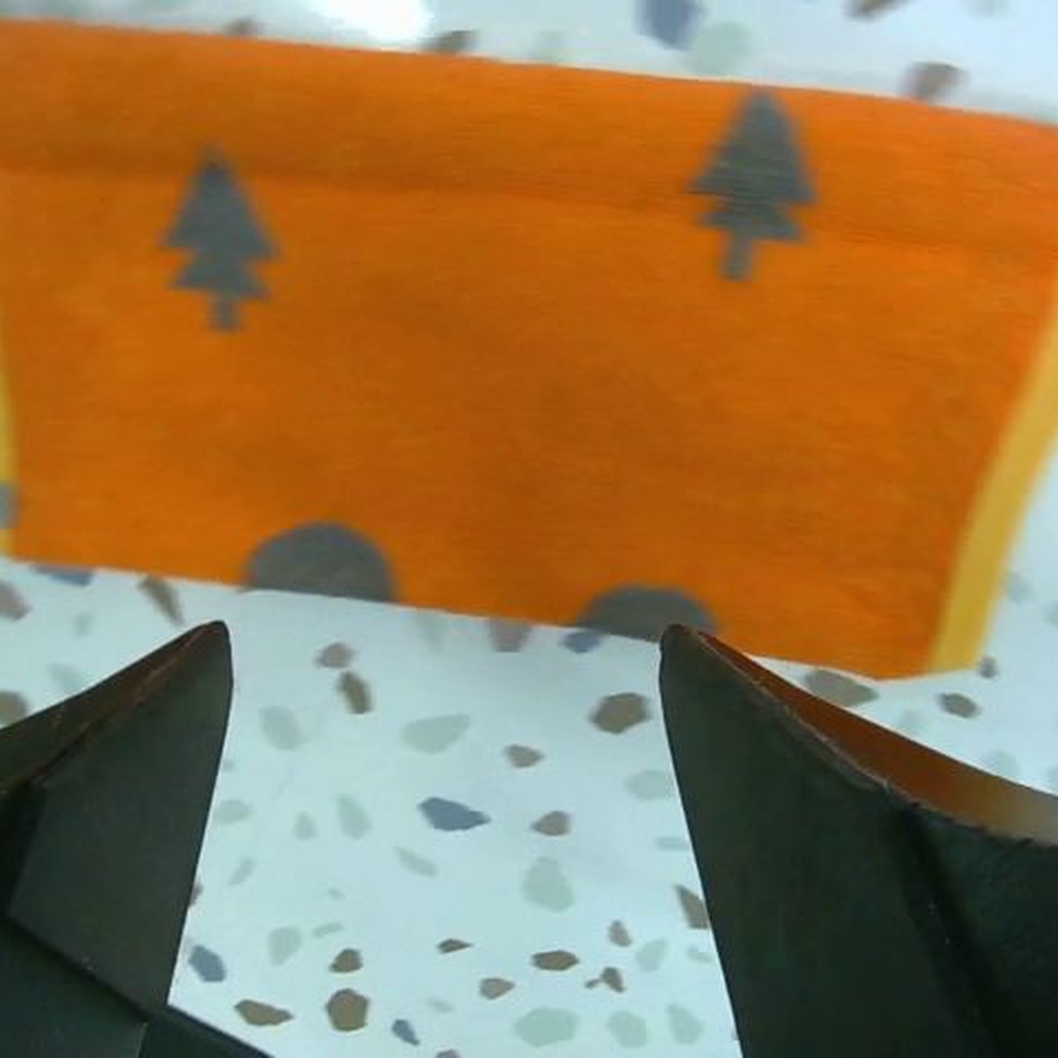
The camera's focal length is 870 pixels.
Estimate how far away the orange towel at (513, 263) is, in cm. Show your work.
Actual span ≈ 13.0 cm
Edge pixels: (466, 611), (540, 67)
Apparent span = √((540 - 466)² + (611 - 67)²) = 549 px
Depth = focal length · actual span / apparent span = 870 · 13.0 / 549 = 20.6 cm
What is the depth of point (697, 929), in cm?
26.1
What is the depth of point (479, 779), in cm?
25.4
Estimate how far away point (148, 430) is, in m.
0.216
